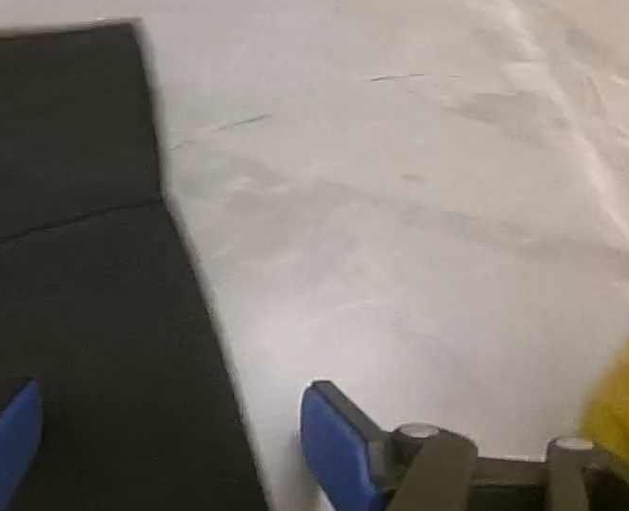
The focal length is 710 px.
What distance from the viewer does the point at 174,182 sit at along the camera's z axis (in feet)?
0.73

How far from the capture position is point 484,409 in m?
0.18

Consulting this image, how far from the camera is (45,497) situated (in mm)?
125

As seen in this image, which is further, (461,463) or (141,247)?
(141,247)

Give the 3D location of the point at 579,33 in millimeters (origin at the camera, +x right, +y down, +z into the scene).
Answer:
(139, -109, 331)

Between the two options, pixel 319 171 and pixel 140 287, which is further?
pixel 319 171

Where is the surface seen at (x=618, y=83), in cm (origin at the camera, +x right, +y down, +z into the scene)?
(14.4, -7.7, 30.3)

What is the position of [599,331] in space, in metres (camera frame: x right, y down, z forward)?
(0.087, 0.023, 0.202)

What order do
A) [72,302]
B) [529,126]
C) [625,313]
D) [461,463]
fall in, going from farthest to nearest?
[529,126] > [625,313] > [72,302] > [461,463]

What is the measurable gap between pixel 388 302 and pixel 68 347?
91 millimetres

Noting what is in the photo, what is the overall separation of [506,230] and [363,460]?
0.472ft

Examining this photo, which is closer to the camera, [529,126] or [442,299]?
[442,299]

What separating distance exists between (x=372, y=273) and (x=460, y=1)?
0.19m

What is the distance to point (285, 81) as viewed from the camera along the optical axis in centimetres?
26.7

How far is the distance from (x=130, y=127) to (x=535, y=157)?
0.15m

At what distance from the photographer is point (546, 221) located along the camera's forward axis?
23.2cm

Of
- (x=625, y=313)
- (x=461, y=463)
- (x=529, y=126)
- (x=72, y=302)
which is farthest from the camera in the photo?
(x=529, y=126)

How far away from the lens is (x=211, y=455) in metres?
0.14

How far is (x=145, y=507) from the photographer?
0.13m

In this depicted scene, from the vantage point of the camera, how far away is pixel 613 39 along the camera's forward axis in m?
0.33

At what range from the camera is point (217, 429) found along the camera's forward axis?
14.2 centimetres

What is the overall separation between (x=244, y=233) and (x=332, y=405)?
103 mm

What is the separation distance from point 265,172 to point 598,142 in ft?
0.45
